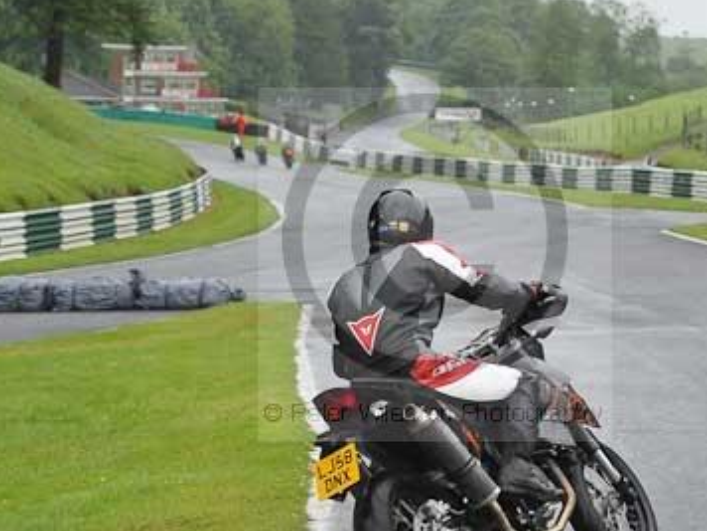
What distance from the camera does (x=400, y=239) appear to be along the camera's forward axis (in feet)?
26.2

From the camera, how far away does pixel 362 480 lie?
7.62 metres

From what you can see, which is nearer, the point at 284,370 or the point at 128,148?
the point at 284,370

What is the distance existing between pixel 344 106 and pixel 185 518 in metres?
50.3

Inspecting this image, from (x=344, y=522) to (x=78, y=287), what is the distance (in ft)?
54.0

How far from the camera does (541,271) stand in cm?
3039

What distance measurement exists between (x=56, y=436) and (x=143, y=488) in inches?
100

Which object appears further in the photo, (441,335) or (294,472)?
(441,335)

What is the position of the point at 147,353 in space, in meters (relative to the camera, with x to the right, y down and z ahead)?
(-2.16, 0.92, 19.13)

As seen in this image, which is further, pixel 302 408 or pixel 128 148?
pixel 128 148

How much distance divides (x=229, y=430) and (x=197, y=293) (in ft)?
42.2

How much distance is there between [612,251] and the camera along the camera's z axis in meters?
34.3

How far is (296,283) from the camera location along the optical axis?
30151mm

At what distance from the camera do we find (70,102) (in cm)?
6779

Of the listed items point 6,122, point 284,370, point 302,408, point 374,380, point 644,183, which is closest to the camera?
point 374,380

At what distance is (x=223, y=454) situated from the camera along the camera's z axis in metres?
12.5

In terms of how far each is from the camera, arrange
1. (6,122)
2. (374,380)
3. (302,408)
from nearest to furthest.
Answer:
(374,380) → (302,408) → (6,122)

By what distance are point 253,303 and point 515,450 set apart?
1822 cm

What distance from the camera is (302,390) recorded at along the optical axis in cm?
1549

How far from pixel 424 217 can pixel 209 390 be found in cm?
808

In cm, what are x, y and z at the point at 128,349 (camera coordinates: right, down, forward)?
(-244, 90, 1968)

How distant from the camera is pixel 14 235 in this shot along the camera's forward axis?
123 ft

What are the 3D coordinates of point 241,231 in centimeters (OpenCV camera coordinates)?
(-295, -89, 4774)
